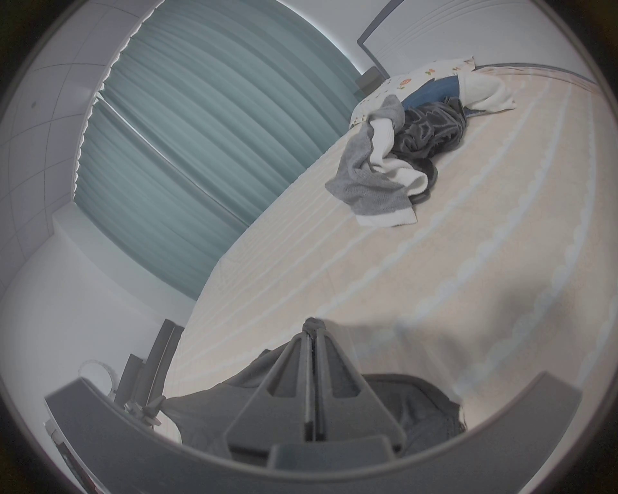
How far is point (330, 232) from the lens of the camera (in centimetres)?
34.9

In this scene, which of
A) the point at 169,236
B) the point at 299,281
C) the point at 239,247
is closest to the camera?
the point at 299,281

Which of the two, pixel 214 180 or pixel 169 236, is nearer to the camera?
pixel 214 180

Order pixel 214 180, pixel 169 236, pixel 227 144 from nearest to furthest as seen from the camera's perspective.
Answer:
1. pixel 227 144
2. pixel 214 180
3. pixel 169 236

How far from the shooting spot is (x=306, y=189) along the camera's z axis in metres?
0.719

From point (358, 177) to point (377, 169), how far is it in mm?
38

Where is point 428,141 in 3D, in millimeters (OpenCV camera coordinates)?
(195, -173, 209)

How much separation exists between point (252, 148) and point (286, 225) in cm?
109.4

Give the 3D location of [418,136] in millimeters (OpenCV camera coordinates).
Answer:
(173, -176, 204)

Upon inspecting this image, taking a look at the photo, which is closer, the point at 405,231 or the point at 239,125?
the point at 405,231

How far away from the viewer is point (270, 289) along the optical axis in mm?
383

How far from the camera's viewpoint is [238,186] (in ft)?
4.718

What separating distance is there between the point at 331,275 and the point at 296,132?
1.404 meters

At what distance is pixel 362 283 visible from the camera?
8.43 inches

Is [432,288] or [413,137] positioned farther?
[413,137]

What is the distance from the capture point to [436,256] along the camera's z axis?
0.524 feet

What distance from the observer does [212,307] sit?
67.6cm

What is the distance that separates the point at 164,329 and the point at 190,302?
0.610m

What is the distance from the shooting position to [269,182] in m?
1.457

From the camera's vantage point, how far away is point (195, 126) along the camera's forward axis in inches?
42.16

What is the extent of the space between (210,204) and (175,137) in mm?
730

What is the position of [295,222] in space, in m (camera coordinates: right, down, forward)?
(-0.043, -0.085, 0.552)

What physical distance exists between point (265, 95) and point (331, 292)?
5.069 feet
